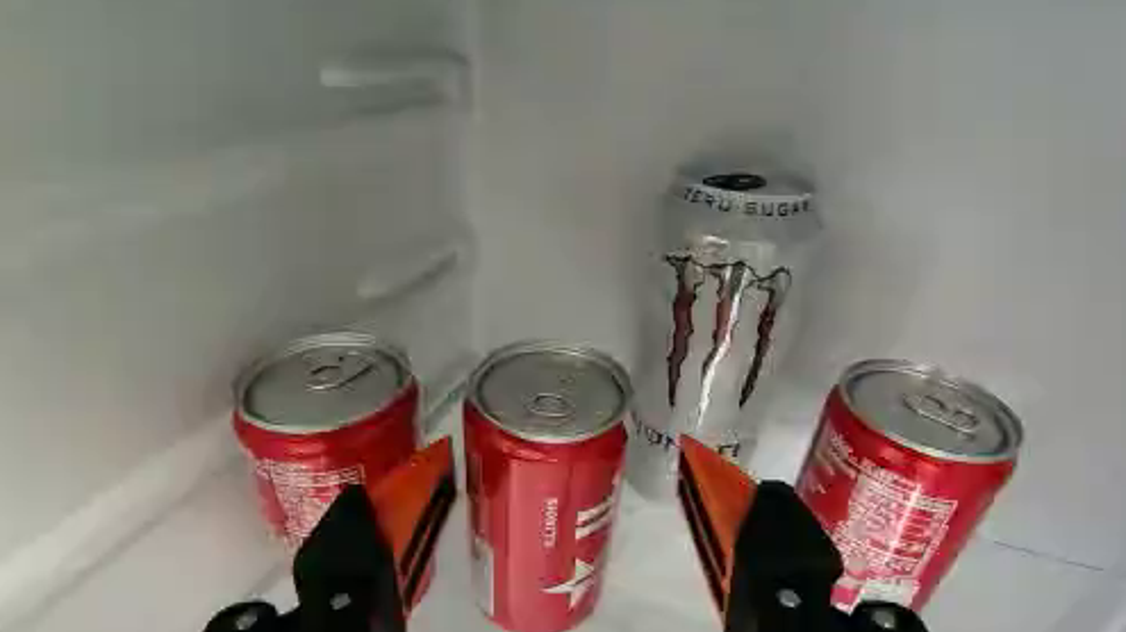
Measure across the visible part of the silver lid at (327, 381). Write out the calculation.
True size ~ 5.3 cm
Endpoints: (238, 388), (410, 375)
Apparent size = sqrt((410 - 238)**2 + (388 - 375)**2) = 172 px
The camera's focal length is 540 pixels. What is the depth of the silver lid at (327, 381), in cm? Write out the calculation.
Depth = focal length * true size / apparent size = 540 * 5.3 / 172 = 16.6 cm
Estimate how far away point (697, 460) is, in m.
0.173
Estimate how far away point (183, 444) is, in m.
0.174
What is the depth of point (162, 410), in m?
0.166
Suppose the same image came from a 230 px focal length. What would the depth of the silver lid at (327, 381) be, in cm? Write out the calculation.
Depth = focal length * true size / apparent size = 230 * 5.3 / 172 = 7.1 cm
